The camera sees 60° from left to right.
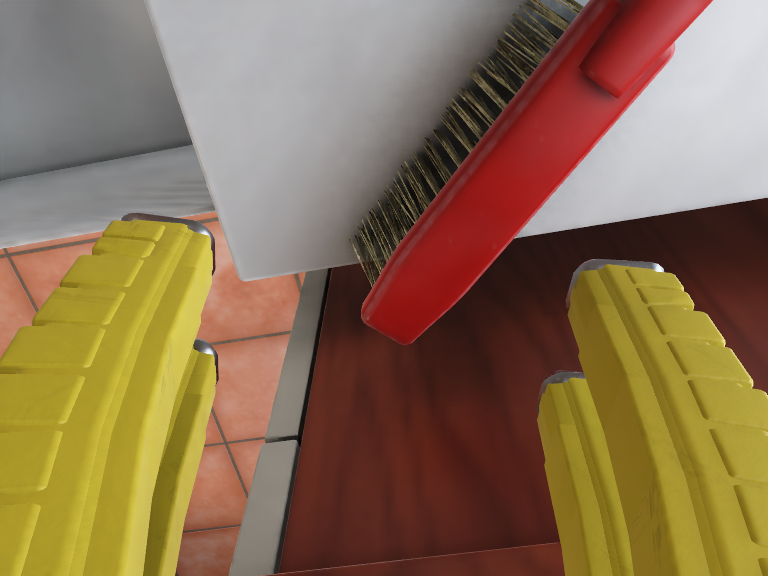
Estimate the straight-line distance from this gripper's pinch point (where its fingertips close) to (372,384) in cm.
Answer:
18.4

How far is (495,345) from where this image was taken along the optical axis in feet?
1.10

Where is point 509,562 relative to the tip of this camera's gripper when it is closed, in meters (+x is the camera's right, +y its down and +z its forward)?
(0.038, 0.075, 0.058)

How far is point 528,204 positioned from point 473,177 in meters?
0.03

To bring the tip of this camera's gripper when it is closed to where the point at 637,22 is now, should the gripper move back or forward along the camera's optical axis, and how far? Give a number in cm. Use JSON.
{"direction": "forward", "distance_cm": 7.2}

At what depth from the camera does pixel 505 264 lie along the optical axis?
405mm

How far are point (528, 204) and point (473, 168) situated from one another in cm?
2.6

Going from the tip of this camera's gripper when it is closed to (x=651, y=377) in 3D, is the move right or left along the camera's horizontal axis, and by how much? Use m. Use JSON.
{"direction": "right", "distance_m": 0.042}

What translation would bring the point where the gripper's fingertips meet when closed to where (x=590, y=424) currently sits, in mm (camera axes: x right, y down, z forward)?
(43, 18, -8)

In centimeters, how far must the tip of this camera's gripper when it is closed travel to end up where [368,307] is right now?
14.2

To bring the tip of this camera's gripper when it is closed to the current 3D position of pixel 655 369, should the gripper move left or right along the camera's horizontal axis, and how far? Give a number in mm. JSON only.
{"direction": "right", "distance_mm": 43}

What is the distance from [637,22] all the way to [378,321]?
15.2 centimetres

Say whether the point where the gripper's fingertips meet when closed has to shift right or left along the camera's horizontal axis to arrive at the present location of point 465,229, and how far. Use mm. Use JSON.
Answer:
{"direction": "right", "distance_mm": 32}

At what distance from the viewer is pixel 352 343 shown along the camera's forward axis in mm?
362

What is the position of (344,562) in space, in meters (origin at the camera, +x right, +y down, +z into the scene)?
(-0.014, 0.100, 0.240)

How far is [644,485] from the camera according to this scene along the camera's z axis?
0.09 m

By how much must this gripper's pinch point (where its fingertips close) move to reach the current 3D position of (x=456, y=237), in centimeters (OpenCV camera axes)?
(2.9, -3.1, 12.1)

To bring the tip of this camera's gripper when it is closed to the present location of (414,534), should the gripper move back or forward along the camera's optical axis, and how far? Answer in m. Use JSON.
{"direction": "forward", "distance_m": 0.098}

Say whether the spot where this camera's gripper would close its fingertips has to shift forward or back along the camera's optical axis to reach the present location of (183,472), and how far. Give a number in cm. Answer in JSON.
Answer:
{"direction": "back", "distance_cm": 2.7}

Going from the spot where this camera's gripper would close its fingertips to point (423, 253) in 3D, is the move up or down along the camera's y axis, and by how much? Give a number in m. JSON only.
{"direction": "up", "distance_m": 0.025}
